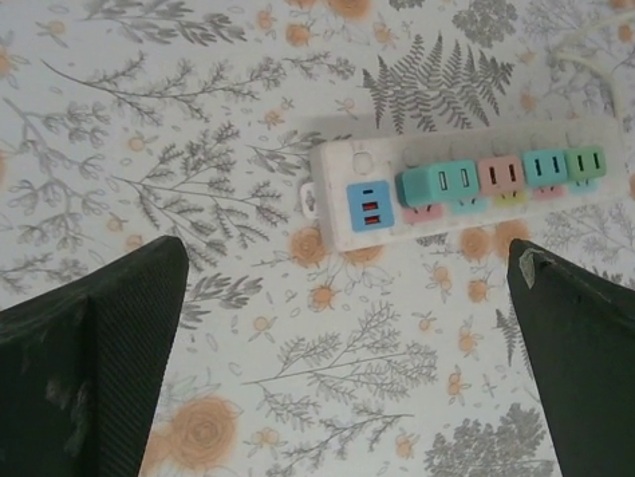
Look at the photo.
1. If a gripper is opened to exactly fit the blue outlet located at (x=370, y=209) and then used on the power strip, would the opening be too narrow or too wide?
Too narrow
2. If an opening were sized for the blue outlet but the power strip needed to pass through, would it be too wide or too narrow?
Too narrow
